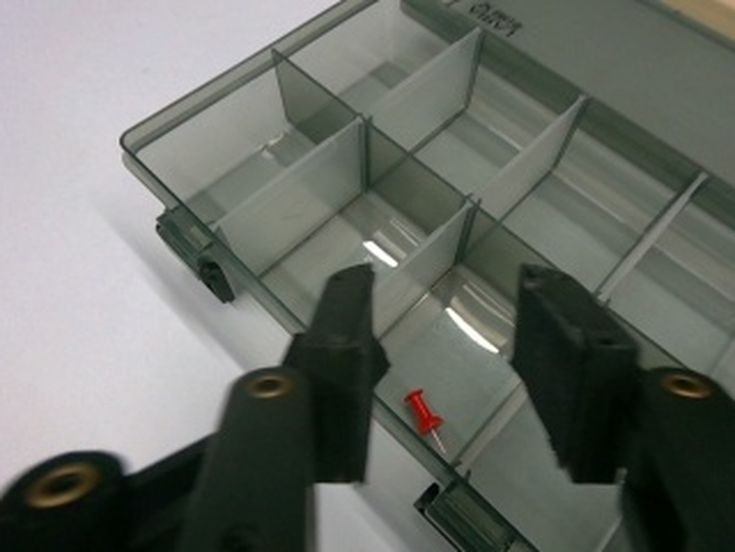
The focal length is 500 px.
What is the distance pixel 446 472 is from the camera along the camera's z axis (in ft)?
0.385

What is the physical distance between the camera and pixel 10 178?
21.0cm

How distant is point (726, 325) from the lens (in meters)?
0.172

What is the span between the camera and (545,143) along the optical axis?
0.169 metres

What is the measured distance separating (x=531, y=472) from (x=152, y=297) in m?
0.143

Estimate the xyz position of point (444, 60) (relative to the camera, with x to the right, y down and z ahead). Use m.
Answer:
(0.029, -0.079, 0.182)

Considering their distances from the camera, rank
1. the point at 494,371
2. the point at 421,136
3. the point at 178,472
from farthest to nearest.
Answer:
1. the point at 421,136
2. the point at 494,371
3. the point at 178,472

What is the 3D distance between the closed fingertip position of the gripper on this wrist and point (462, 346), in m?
0.066

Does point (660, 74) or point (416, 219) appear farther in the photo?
point (660, 74)

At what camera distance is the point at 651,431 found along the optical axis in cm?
6.1

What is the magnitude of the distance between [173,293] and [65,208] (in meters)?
0.061

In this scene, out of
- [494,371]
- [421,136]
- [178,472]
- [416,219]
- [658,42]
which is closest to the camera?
[178,472]

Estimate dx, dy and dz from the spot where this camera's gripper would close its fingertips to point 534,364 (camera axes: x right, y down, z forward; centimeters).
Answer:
(1.4, 1.0, -2.1)

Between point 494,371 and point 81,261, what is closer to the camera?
point 494,371

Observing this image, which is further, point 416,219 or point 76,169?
point 76,169

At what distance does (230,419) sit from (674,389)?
0.059m

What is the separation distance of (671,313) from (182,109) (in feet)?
0.617

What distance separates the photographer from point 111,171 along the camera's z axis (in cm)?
21.1

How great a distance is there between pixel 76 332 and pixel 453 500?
0.457ft

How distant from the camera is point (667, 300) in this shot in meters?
0.177

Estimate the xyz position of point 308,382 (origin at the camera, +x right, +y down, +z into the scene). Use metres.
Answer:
(-0.008, 0.015, 0.071)

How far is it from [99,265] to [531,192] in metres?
0.169

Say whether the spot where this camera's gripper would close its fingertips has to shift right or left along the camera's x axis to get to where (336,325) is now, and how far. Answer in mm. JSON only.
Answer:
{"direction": "left", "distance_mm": 22}

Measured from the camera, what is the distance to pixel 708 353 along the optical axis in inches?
6.64

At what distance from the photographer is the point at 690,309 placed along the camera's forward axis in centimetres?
17.6

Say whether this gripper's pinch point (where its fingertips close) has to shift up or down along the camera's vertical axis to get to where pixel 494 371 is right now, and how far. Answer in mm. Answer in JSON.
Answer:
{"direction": "down", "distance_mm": 26}

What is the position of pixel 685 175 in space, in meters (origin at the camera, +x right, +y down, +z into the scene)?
(0.108, -0.034, 0.161)
